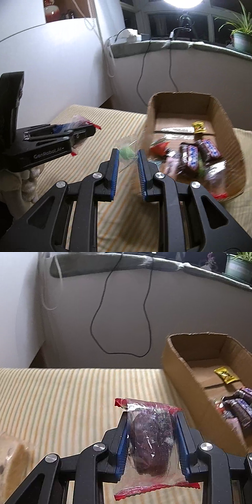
(1) The cardboard box at (195, 388) or the small yellow packet at (226, 375): which one is nearer the camera?
A) the cardboard box
B) the small yellow packet
Solution: A
(2) Distance from camera to the potted plant at (242, 264) minus distance to the spot at pixel (183, 457): what is it?
A) 9.2 in
B) 6.5 in
C) 4.7 in
D) 12.9 in
Solution: D
(3) Which has the lower depth value, the spot at pixel (65, 426) or the spot at pixel (45, 346)?
A) the spot at pixel (45, 346)
B) the spot at pixel (65, 426)
Solution: B
(4) Find the depth of the spot at pixel (103, 268).
A) 23.9 in
B) 16.3 in
Solution: B
